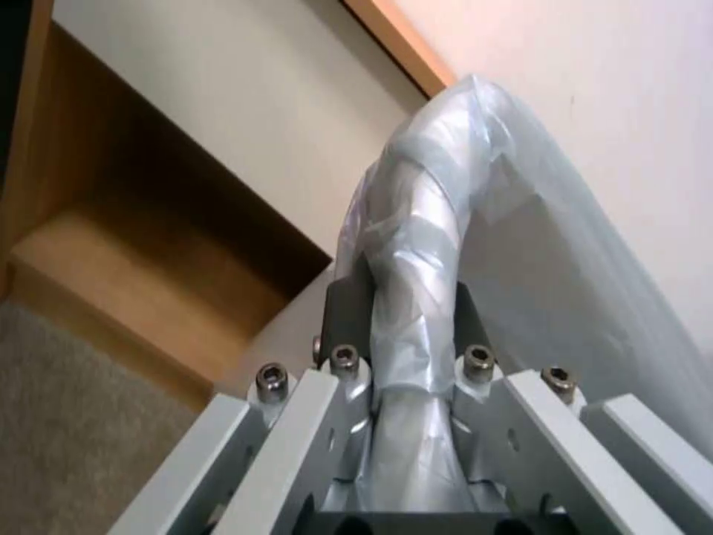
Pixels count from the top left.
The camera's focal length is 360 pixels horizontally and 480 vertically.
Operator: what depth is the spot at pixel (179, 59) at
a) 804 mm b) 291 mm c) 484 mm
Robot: b) 291 mm
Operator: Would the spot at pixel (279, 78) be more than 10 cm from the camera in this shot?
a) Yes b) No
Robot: a) Yes
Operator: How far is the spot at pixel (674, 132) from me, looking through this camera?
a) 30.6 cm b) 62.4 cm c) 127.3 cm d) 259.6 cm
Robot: b) 62.4 cm
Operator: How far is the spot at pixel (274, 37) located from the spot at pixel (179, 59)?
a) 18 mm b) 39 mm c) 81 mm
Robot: c) 81 mm
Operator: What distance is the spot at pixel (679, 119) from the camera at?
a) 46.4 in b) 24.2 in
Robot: b) 24.2 in
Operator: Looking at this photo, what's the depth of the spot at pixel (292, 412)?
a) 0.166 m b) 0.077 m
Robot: b) 0.077 m
